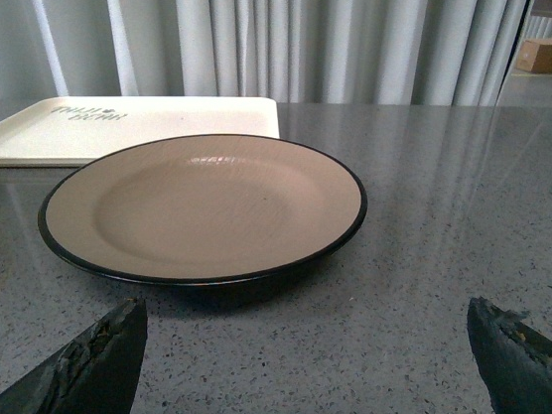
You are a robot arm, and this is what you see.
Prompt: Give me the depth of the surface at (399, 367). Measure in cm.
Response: 20.9 cm

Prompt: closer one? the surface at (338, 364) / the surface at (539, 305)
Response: the surface at (338, 364)

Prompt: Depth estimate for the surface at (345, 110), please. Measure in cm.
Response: 66.0 cm

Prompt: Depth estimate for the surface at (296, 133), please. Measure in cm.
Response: 55.3 cm

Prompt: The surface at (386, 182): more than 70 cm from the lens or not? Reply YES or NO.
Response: NO

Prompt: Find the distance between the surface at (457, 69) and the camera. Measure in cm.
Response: 67.5 cm

